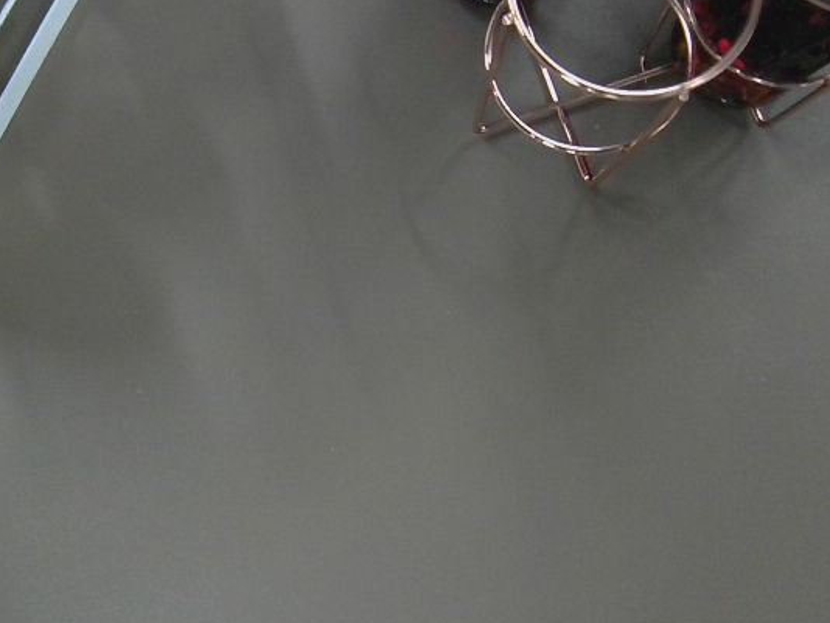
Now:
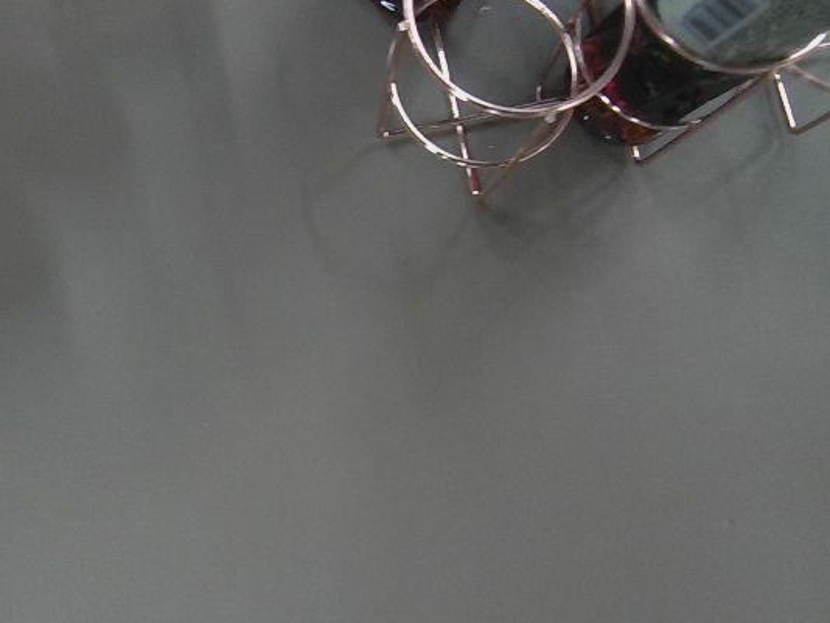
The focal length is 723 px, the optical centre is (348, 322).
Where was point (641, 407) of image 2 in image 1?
[796, 390]
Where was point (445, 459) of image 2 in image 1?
[585, 465]
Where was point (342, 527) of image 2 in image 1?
[484, 546]
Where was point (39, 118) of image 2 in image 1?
[130, 158]
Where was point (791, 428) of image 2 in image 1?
out of view
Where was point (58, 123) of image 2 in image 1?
[149, 160]
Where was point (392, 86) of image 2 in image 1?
[492, 79]
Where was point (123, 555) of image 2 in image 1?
[262, 592]
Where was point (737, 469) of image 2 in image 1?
out of view
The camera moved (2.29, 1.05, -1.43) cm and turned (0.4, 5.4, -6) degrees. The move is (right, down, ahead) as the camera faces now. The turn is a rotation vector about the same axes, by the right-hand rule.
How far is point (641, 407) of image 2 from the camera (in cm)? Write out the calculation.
Same point in image 1: (796, 390)
Lens distortion: small
Corrected for the turn = (796, 390) rotated by (-0.4, -5.4, 6) degrees = (698, 432)
Parallax in x = 698 − 641 = 57 px
Pixels from centre = 698 − 348 = 350 px
Depth = (focal length × move right − pixels from centre × move ahead) ÷ parallax = (723 × 2.29 − 350 × (-1.43)) ÷ 57 = (1655.67 − (-500.5)) ÷ 57 = 2156.17 ÷ 57 = 37.8 cm
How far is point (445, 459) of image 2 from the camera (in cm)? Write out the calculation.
Same point in image 1: (585, 465)
Lens distortion: small
Corrected for the turn = (585, 465) rotated by (-0.4, -5.4, 6) degrees = (496, 487)
Parallax in x = 496 − 445 = 51 px
Pixels from centre = 496 − 348 = 148 px
Depth = (focal length × move right − pixels from centre × move ahead) ÷ parallax = (723 × 2.29 − 148 × (-1.43)) ÷ 51 = (1655.67 − (-211.64)) ÷ 51 = 1867.31 ÷ 51 = 36.6 cm
